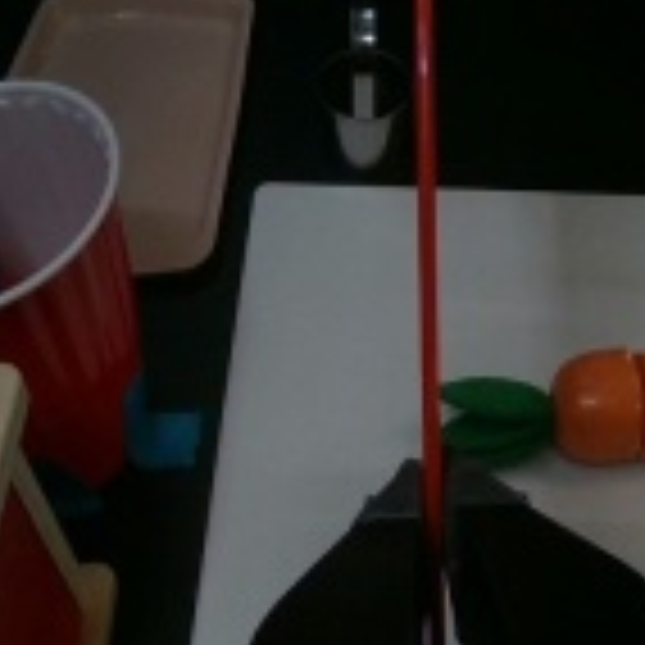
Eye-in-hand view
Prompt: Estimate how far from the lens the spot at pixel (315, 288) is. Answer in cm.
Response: 39.0 cm

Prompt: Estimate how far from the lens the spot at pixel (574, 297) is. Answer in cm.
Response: 37.7 cm

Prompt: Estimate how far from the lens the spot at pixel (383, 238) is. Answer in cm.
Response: 40.6 cm

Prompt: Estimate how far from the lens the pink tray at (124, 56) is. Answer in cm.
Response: 51.2 cm

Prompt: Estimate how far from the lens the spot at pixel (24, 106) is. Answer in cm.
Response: 31.5 cm

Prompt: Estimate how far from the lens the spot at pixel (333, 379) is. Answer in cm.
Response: 35.9 cm

